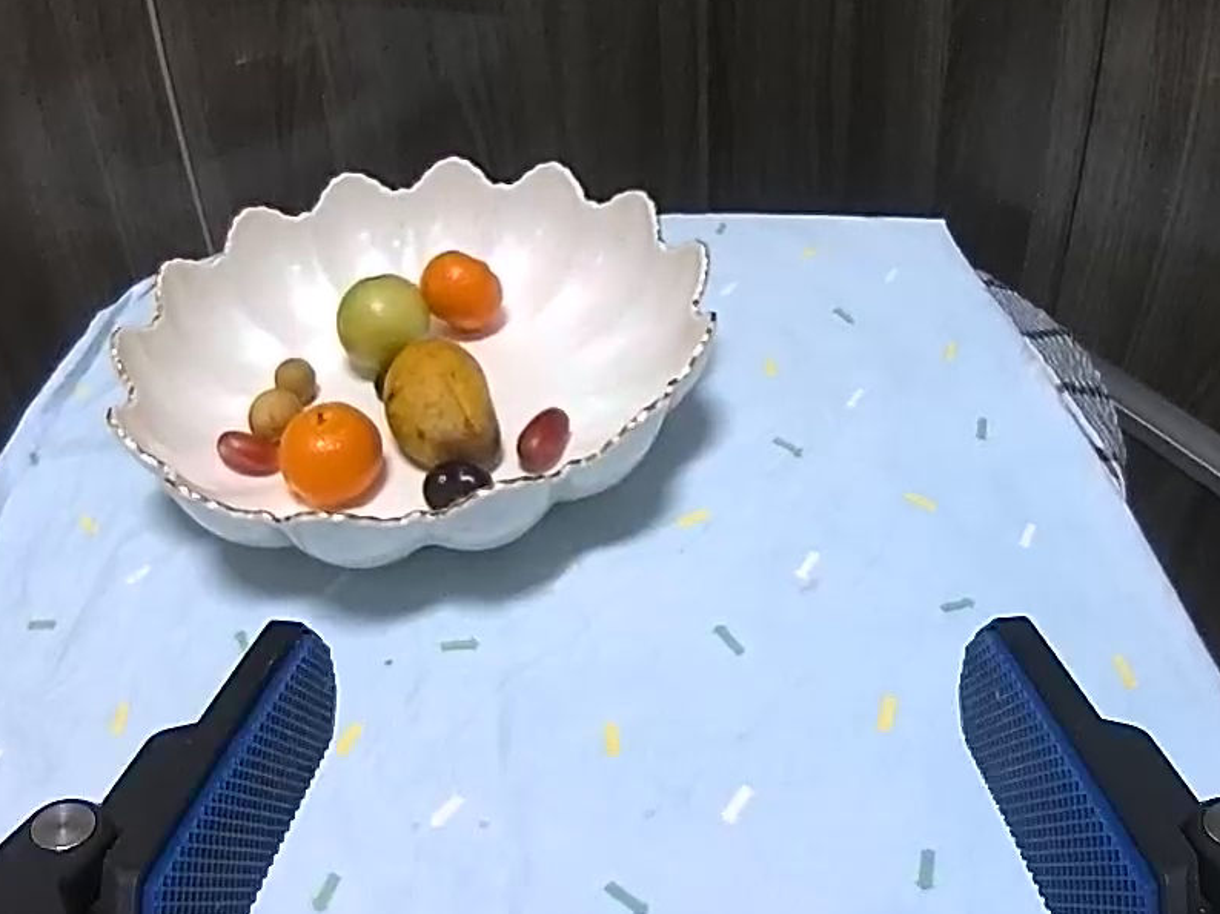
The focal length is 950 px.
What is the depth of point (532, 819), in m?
0.285
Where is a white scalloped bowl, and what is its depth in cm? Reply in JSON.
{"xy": [601, 335], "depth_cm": 48.3}
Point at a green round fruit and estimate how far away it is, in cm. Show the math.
Location: (380, 315)
Edges: (343, 348), (417, 287)
Apparent span = √((417 - 343)² + (348 - 287)²) = 96 px
Real span ≈ 4.7 cm
Depth = focal length · real span / apparent span = 950 · 4.7 / 96 = 46.5 cm
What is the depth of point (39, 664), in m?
0.325
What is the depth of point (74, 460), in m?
0.423
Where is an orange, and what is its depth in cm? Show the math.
Location: (328, 447)
Edges: (294, 418), (368, 492)
Apparent span = √((368 - 294)² + (492 - 418)²) = 105 px
Real span ≈ 4.5 cm
Depth = focal length · real span / apparent span = 950 · 4.5 / 105 = 40.7 cm
